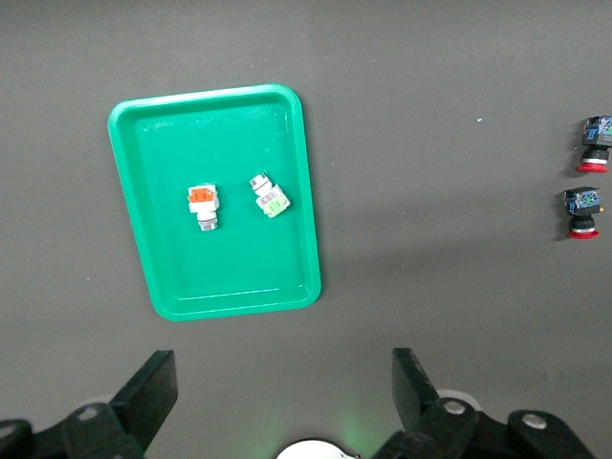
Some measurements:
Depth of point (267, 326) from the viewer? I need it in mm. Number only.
620
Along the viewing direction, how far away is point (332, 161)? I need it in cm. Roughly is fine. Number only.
54
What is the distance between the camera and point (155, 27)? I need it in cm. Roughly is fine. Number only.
49
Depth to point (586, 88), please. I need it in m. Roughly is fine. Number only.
0.53
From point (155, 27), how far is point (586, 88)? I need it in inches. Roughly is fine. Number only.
24
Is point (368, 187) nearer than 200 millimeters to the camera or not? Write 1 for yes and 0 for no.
0
